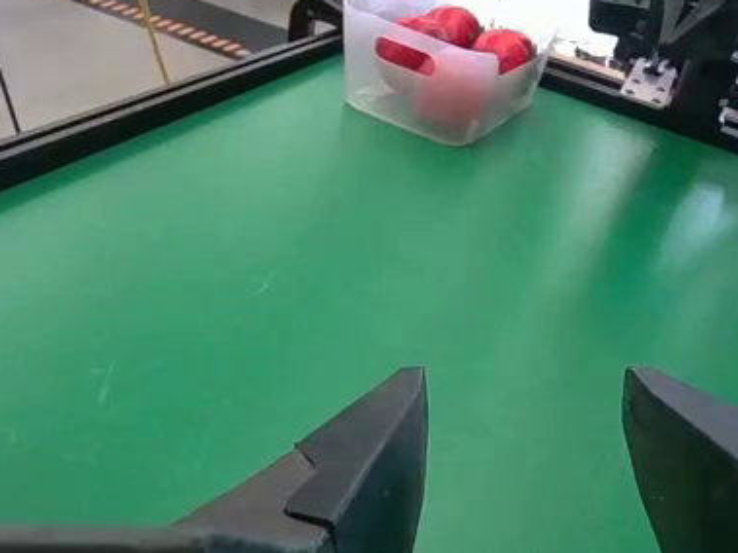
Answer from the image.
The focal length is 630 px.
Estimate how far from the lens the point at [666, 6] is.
45cm
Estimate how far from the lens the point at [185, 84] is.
52cm
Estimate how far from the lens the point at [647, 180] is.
53cm
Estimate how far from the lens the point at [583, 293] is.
38cm
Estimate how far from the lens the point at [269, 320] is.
33cm
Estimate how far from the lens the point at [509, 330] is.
34cm
